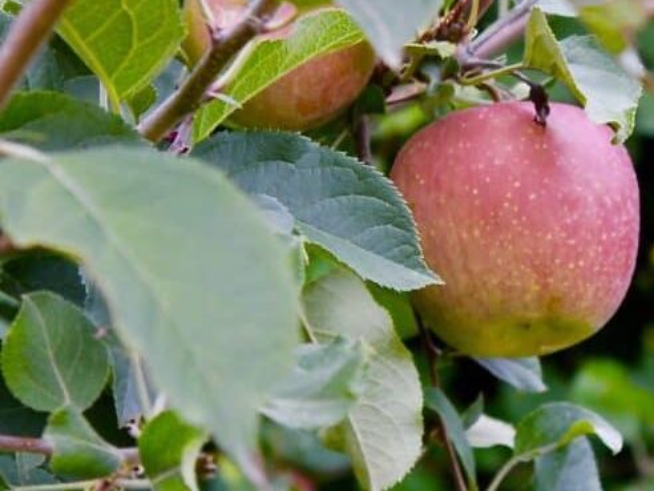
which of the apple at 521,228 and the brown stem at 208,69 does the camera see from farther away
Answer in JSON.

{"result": "apple"}

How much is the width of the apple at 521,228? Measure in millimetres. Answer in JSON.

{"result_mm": 74}

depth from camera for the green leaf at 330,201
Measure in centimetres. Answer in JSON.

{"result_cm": 66.4}

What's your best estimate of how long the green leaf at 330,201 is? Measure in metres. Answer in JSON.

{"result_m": 0.082}

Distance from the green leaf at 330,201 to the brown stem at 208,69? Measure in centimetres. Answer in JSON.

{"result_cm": 9.4}

